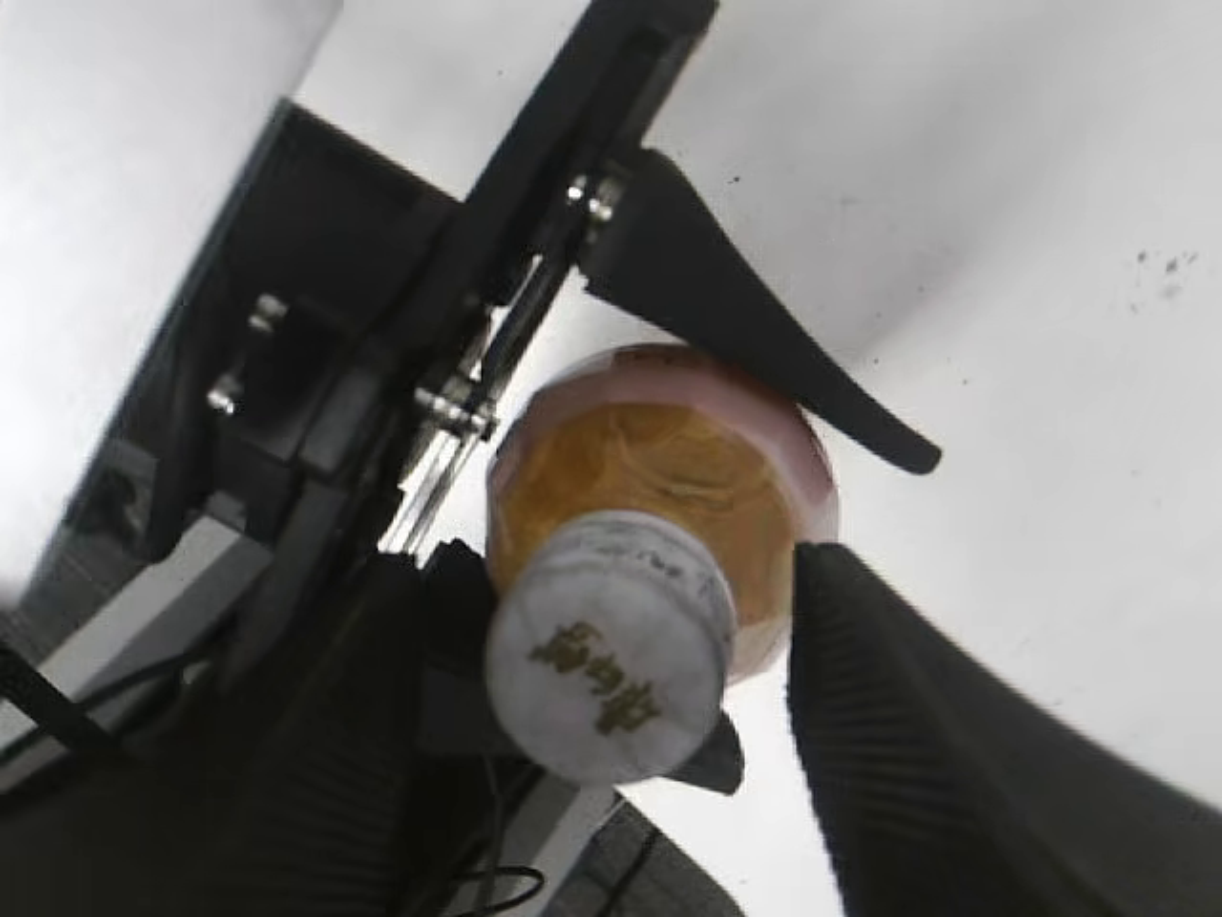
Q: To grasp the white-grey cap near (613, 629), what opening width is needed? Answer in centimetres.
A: That'd be about 2.7 cm.
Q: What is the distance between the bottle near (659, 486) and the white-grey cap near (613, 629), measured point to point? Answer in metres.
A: Looks like 0.040 m.
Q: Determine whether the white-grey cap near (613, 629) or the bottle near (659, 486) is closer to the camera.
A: Should be the white-grey cap.
